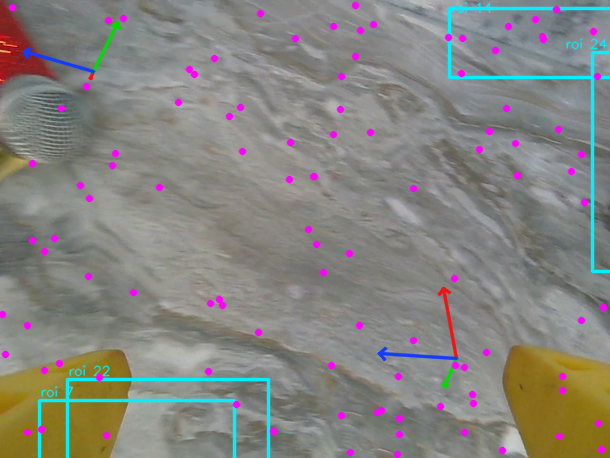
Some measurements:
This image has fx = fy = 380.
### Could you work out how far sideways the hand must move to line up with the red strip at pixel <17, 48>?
left: 19.6 cm

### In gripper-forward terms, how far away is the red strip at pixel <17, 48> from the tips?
about 20.1 cm

